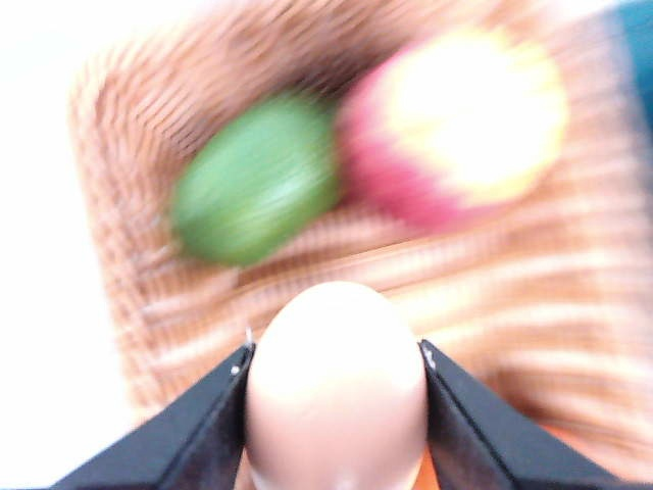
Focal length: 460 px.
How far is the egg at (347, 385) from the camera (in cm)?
10.3
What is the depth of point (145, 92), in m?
0.196
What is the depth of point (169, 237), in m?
0.209
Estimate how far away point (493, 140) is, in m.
0.162
